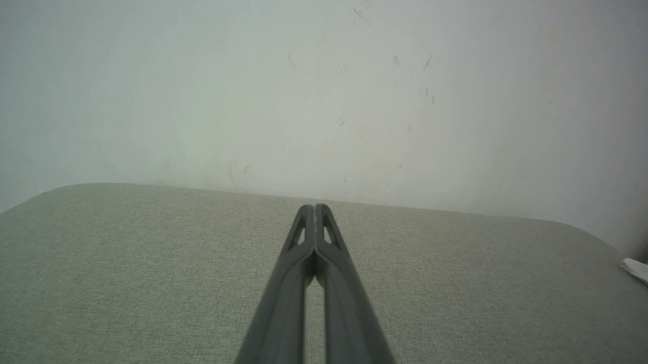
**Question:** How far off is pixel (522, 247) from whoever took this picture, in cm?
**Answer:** about 37.6 cm

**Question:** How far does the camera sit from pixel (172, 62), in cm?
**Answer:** about 46.8 cm

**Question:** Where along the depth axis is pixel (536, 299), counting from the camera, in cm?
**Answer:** about 27.6 cm

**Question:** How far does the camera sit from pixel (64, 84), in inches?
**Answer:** about 18.7 in

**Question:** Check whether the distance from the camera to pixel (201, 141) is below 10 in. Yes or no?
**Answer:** no

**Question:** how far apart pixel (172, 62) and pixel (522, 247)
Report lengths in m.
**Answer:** about 0.688 m

